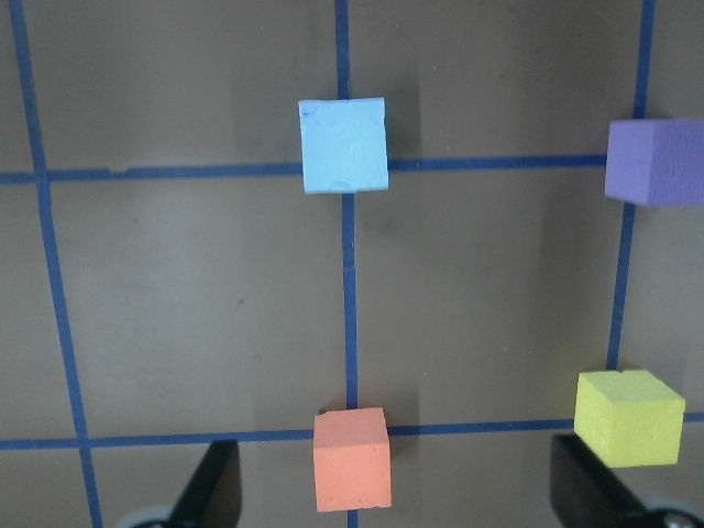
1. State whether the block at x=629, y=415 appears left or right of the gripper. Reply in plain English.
Relative to the end effector, the block at x=629, y=415 falls on the right.
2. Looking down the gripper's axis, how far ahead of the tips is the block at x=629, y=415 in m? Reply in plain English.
The axial distance from the jaws to the block at x=629, y=415 is 0.236 metres.
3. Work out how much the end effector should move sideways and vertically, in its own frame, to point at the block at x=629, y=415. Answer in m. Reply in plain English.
The alignment correction needed for the block at x=629, y=415 in the tool frame is 0.203 metres right and 0.085 metres down.
